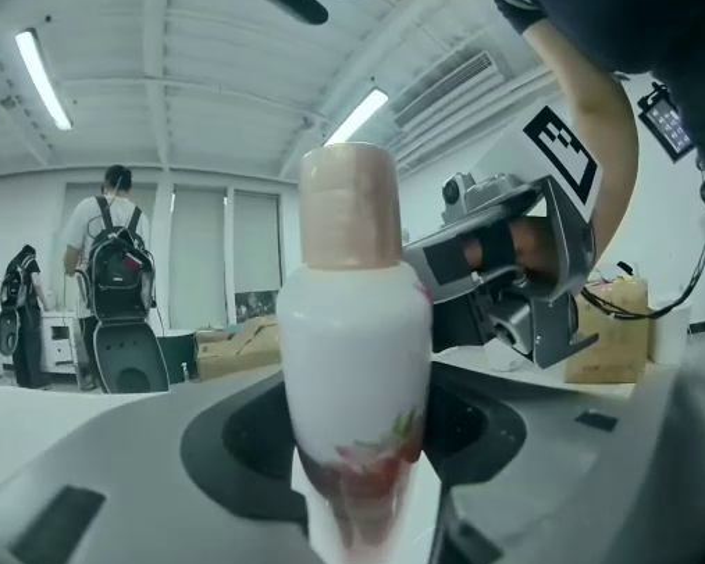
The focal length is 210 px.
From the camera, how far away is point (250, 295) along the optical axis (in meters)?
3.054

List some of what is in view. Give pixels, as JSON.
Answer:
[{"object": "bottle", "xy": [348, 363]}]

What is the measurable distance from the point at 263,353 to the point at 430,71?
316.3 cm

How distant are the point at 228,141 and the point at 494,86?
3.303 m

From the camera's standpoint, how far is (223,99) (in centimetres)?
154.8

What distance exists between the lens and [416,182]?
3017 millimetres

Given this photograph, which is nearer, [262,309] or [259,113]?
[259,113]

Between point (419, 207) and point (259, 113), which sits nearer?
point (259, 113)

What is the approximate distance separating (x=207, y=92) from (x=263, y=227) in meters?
2.111

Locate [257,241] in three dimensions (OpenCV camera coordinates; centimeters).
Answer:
(-152.7, -64.3, 317.4)

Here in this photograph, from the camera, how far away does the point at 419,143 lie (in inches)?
91.14

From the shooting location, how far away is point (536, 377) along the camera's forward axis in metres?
1.389

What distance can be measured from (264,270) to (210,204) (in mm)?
1352

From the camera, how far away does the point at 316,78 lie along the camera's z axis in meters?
1.546

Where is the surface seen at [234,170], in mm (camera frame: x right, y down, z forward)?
(-1814, -1671, 2681)

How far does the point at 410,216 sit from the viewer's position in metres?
3.204

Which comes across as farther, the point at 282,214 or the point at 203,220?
the point at 282,214

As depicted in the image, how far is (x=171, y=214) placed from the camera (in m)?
2.422
